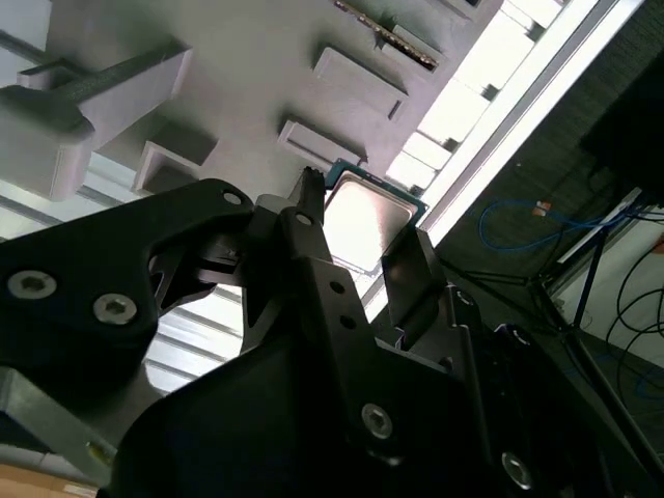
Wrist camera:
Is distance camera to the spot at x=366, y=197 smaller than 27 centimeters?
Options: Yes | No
Yes
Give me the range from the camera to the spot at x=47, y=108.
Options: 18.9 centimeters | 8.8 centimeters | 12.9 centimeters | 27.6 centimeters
12.9 centimeters
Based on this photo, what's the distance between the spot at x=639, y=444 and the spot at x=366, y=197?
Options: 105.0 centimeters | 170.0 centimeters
105.0 centimeters
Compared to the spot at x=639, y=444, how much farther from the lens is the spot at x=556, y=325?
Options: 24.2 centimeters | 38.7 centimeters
24.2 centimeters
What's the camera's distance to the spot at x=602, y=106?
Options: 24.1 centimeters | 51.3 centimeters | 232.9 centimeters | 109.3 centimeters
109.3 centimeters
